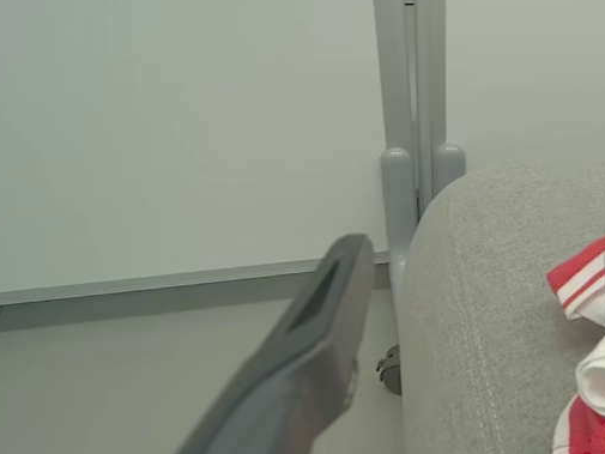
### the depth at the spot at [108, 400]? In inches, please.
Close to 31.2in.

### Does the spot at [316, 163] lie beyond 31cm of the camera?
yes

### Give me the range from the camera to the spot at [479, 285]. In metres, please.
I'd say 0.353m.

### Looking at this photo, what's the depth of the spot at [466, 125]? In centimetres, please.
Looks like 71.3cm.

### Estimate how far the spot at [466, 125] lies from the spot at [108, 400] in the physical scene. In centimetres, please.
Looks like 54.8cm.

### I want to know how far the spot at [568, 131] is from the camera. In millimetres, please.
706mm from the camera.

